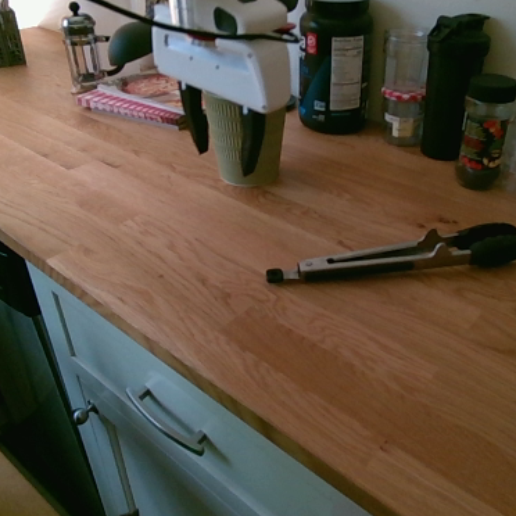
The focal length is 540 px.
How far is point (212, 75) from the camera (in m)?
0.607
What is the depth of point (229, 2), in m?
0.548
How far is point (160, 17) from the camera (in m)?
0.636
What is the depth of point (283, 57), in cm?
56.5
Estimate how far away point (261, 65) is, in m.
0.545
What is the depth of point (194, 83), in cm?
63.5
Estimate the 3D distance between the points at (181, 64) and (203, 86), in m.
0.041
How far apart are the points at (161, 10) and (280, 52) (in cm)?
17.9
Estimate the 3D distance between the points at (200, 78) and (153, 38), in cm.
8.6
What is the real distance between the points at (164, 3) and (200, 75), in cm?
9.7
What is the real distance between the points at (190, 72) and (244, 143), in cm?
10.3
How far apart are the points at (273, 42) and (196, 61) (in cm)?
10.7
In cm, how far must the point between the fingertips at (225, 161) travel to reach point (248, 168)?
5.0
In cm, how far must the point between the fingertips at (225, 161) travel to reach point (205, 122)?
5.7
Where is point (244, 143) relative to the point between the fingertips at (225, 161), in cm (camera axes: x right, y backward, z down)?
3.1, 6.0, -1.5
